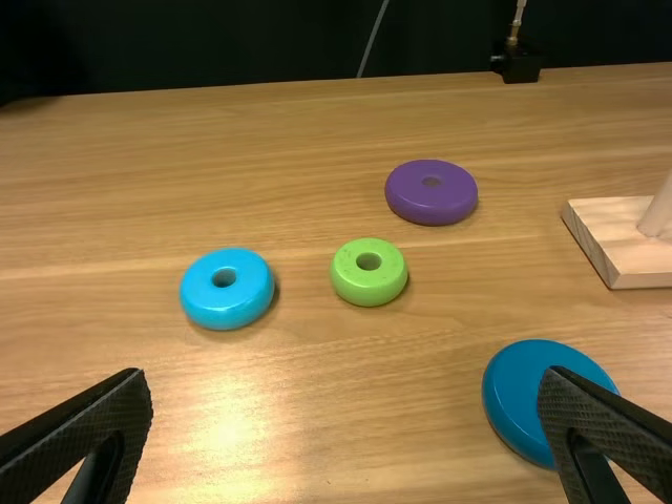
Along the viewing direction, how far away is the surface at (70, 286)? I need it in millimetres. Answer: 293
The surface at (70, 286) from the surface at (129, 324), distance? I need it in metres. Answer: 0.07
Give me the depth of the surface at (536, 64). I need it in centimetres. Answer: 53
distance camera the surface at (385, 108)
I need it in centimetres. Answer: 50
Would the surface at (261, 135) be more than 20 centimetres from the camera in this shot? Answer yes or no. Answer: Yes.
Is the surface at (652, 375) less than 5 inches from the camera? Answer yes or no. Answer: No.
